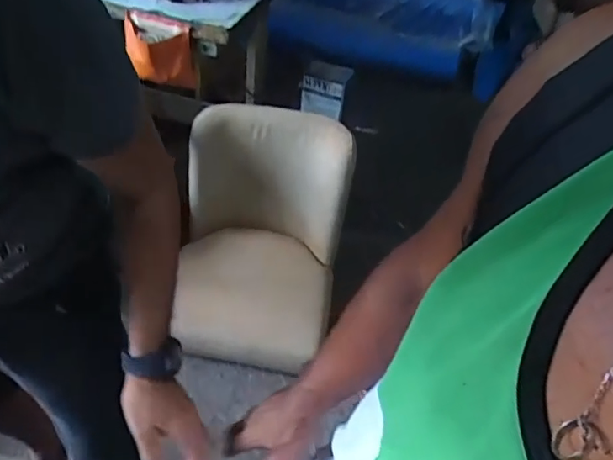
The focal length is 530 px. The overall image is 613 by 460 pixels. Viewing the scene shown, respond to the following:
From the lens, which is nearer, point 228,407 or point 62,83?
point 62,83

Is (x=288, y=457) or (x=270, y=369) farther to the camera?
(x=270, y=369)

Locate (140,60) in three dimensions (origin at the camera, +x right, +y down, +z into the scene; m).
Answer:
(-0.486, -0.495, 1.498)

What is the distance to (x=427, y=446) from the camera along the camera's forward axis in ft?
1.022

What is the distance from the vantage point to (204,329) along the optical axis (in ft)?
5.070

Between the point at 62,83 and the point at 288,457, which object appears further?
the point at 288,457

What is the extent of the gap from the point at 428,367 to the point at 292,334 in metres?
1.344

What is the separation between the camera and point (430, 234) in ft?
1.442

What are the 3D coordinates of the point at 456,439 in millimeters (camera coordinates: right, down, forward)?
(79, 111, 287)

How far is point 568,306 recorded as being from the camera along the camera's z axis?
0.236m

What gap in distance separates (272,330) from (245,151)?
55.5 cm

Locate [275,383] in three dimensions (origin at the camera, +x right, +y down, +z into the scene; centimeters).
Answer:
(-9.5, 45.8, 155.9)

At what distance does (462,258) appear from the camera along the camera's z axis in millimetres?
298

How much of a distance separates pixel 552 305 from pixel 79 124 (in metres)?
0.380

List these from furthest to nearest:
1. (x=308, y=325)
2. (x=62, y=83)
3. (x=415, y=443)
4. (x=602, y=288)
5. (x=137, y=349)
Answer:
(x=308, y=325) > (x=137, y=349) > (x=62, y=83) > (x=415, y=443) > (x=602, y=288)

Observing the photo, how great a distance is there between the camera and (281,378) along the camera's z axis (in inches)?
61.29

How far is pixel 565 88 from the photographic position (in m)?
0.257

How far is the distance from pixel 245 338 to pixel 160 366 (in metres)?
0.964

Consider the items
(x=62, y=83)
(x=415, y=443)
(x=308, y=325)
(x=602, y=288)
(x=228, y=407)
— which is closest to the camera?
(x=602, y=288)

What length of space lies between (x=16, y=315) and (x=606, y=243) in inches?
26.77

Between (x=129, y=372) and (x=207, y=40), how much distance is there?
1.095m

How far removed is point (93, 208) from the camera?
2.035 feet

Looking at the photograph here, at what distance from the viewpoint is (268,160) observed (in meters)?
1.616
